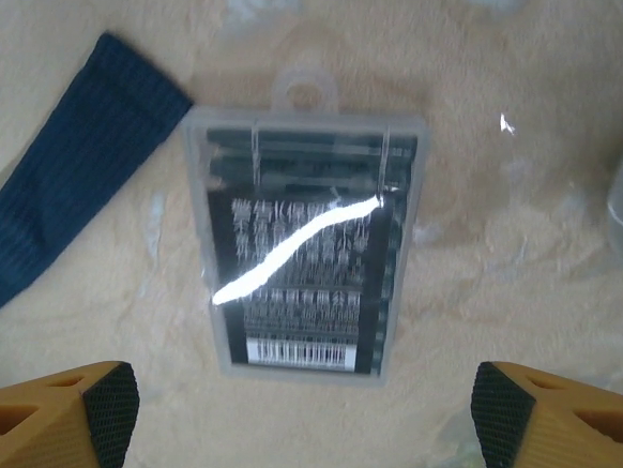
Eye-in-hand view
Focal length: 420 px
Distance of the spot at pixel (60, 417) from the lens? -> 0.067 m.
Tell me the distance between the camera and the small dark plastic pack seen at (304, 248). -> 0.113 m.
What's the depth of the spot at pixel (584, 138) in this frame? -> 0.099 m.
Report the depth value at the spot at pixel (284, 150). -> 0.098 m.
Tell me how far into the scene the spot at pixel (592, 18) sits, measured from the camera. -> 0.085 m.
